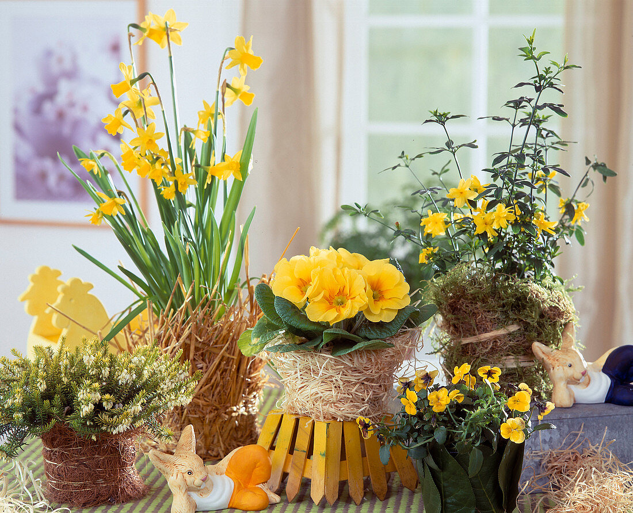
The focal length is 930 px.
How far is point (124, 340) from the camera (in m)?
1.04
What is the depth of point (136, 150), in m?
0.97
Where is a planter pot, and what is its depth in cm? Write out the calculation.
Location: (91, 468)
Edge pixels: (44, 459), (148, 487)
Size in the image = sqrt((148 - 44)^2 + (487 - 459)^2) = 108 px
True size ≈ 10.0 cm
Distance from the camera = focal length * true size / size in the image = 930 * 10.0 / 108 = 86.1 cm
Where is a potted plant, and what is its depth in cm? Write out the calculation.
Location: (185, 231)
Edge pixels: (150, 12), (220, 455)
Size in the image = sqrt((220 - 150)^2 + (455 - 12)^2) = 448 px
True size ≈ 48.0 cm
Distance from the camera = focal length * true size / size in the image = 930 * 48.0 / 448 = 99.6 cm
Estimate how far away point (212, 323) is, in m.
0.98
